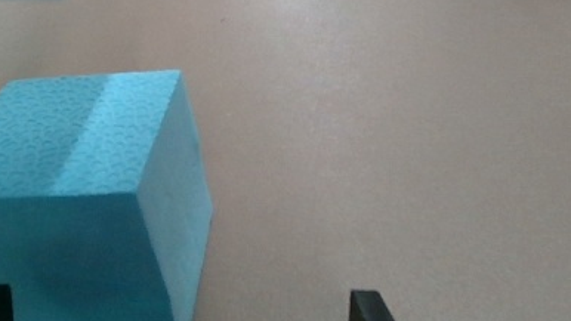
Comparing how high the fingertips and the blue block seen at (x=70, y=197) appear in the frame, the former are lower.
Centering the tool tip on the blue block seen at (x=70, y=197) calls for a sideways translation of 26mm to the left.
